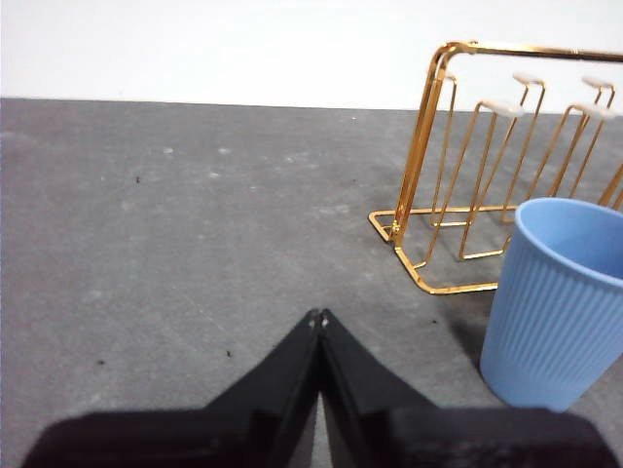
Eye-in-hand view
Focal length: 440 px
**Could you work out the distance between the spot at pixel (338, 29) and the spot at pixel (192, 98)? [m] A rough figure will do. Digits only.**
0.25

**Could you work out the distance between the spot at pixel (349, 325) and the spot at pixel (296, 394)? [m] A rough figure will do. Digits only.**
0.22

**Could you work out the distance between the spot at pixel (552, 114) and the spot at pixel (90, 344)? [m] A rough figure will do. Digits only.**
0.89

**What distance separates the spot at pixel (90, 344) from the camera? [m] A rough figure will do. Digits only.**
0.27

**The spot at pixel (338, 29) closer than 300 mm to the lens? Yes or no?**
no

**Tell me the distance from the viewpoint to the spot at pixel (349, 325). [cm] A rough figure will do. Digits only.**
31

